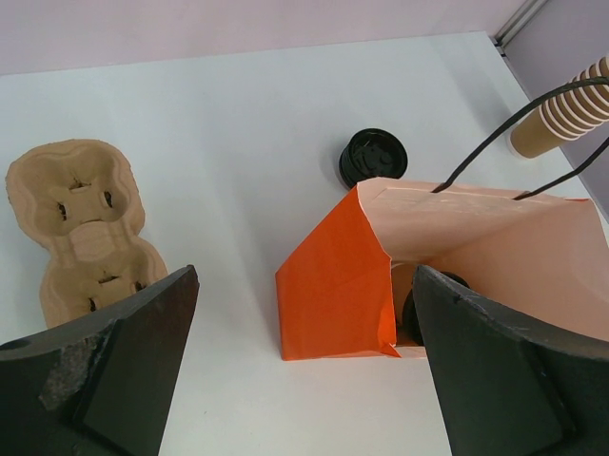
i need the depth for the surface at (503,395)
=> 8.1 cm.
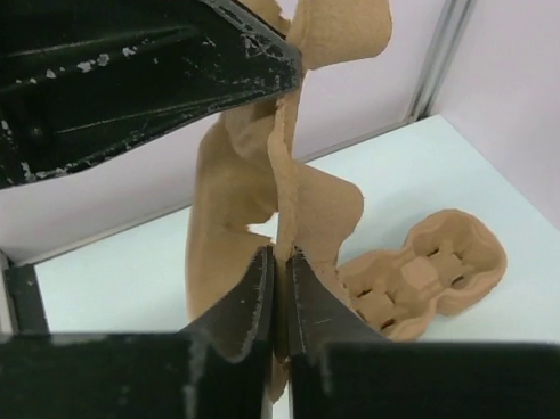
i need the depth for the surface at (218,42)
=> 11.9 cm.
